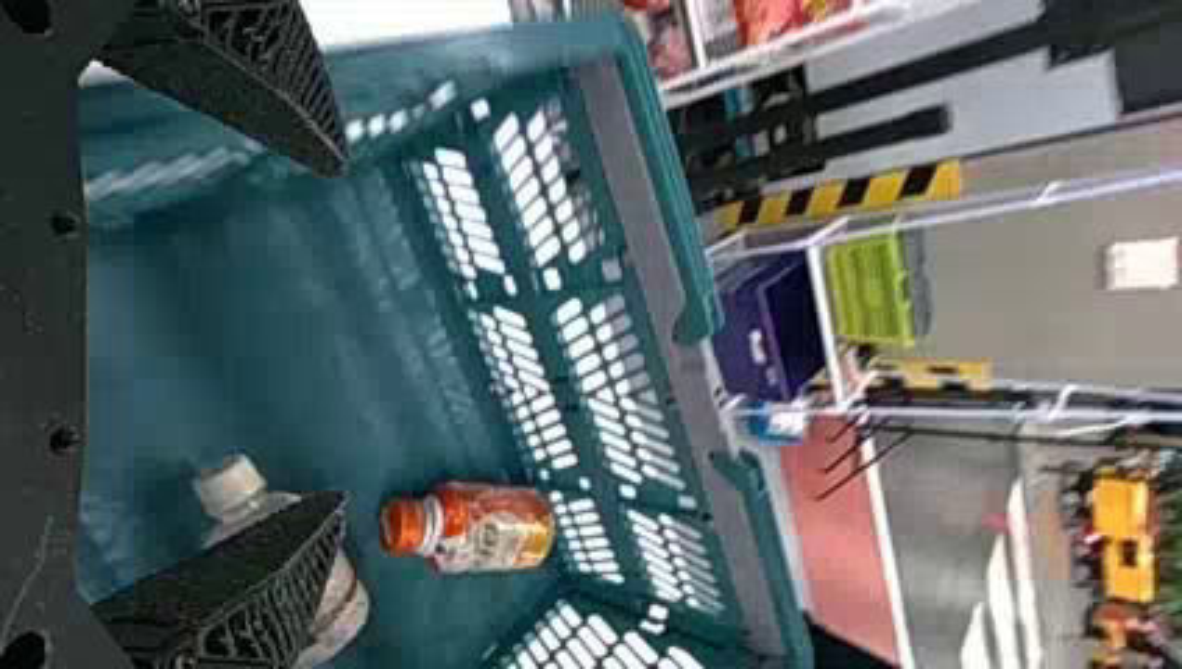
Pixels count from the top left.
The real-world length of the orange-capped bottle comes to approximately 132 millimeters.
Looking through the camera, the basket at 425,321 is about 483 millimeters away.
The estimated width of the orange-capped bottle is 66 millimeters.
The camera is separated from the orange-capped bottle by 449 millimeters.
